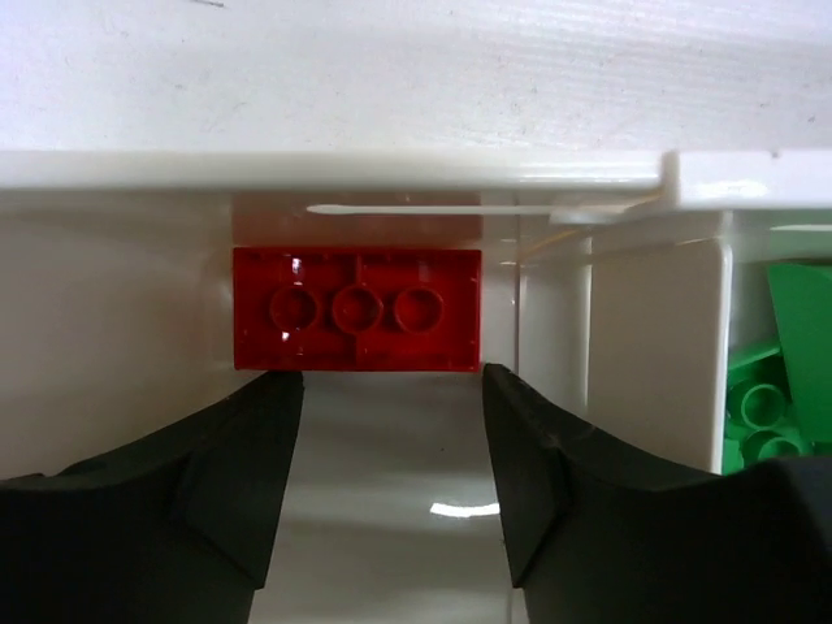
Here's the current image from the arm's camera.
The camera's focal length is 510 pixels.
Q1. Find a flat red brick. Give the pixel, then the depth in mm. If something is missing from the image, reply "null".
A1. (356, 310), 119 millimetres

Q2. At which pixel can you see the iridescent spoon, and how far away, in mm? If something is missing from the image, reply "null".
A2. null

